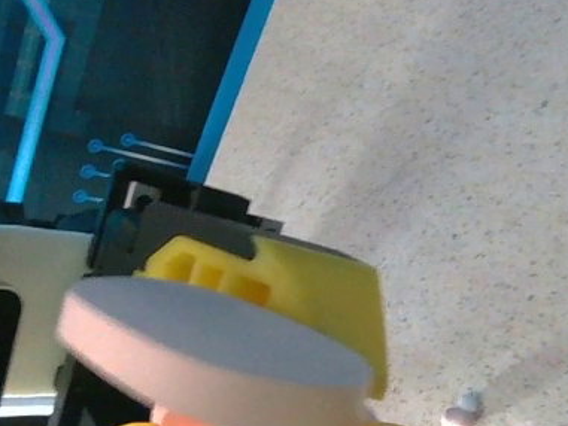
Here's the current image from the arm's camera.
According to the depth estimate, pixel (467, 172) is 42.5 centimetres from the camera.
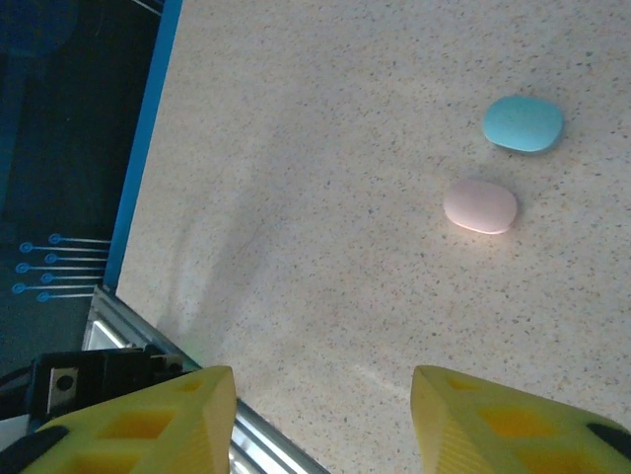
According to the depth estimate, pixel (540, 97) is 31.8 centimetres from the camera.
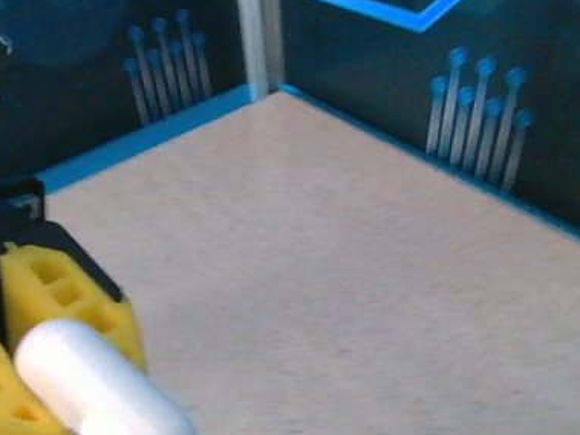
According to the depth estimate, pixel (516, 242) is 62.8 centimetres from the camera.
